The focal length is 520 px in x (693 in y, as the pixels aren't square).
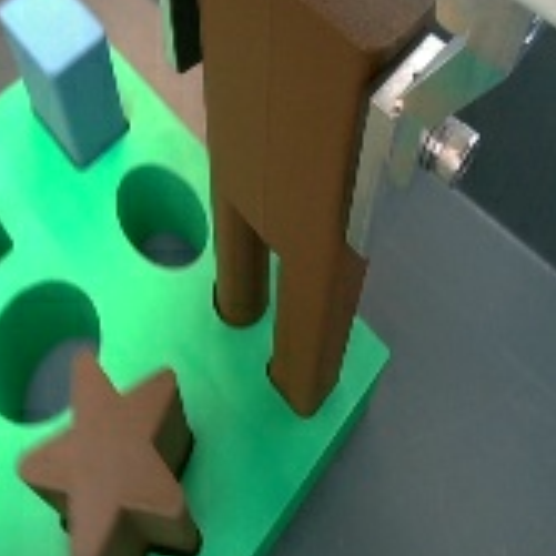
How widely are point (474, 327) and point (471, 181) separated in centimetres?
7.2

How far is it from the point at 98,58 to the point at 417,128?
0.182 m

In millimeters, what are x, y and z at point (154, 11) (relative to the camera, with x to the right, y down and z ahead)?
(-95, -154, 384)

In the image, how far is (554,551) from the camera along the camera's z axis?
0.261 meters

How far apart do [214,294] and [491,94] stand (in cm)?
17.8

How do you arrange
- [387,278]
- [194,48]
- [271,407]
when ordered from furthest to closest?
[387,278]
[271,407]
[194,48]

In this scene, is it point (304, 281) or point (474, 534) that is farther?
point (474, 534)

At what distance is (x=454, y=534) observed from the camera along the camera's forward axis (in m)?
0.261

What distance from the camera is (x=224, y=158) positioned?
6.64 inches

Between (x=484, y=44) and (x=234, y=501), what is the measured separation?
16.4 cm

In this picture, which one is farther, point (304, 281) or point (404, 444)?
point (404, 444)

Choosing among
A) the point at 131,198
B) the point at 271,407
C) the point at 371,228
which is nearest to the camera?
the point at 371,228

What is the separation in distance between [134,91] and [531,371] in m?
0.250

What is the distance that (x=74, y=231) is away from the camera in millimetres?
254

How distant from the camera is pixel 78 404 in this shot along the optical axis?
0.170m

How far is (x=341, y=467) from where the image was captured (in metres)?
0.269

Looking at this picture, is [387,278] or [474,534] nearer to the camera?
[474,534]

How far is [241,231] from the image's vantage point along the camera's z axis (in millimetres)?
195

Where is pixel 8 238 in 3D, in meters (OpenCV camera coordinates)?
(-0.145, -0.016, 0.272)

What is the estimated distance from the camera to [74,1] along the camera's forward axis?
24.2cm

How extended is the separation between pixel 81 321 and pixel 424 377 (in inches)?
7.27

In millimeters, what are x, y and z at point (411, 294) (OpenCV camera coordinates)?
(77, 7, 307)

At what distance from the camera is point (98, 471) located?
0.536 feet
